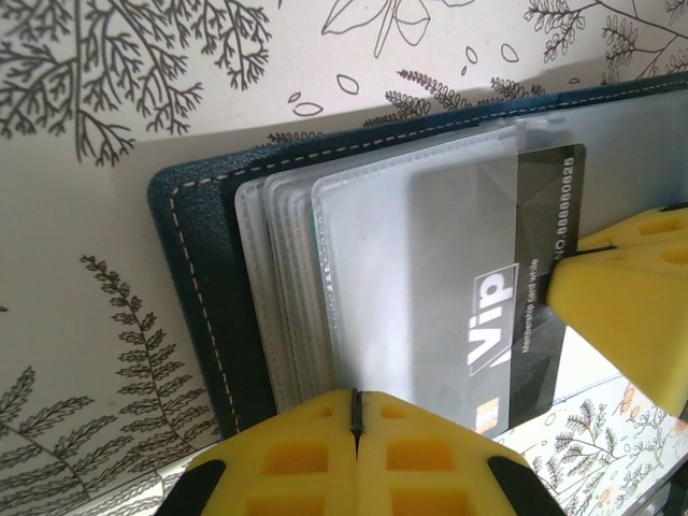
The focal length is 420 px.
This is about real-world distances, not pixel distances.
- the point at [157, 180]–the point at [198, 392] distance: 1.8 inches
- measured distance the point at [344, 40] to the point at [660, 159]: 4.4 inches
- camera range to the point at [59, 366]: 2.8 inches
- the point at [660, 159]/the point at [171, 160] farther from lens: the point at [660, 159]
- the point at [157, 180] camera distance: 2.8 inches
